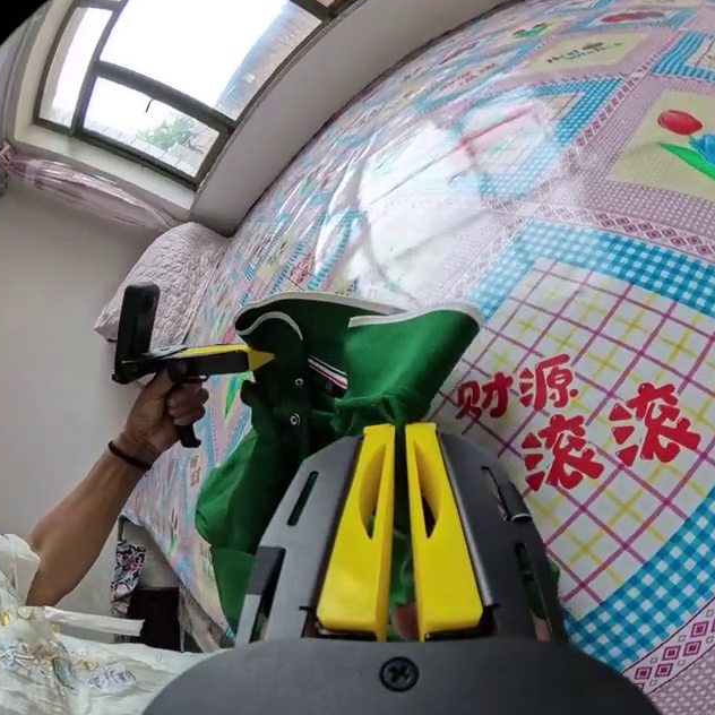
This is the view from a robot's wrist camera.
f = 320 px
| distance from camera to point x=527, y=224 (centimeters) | 23.6 |
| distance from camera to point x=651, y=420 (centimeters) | 11.5 |
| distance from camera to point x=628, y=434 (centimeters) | 12.2 |
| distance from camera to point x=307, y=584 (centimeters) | 5.8 |
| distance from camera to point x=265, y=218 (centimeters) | 130.3 |
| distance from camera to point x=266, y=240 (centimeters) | 104.0 |
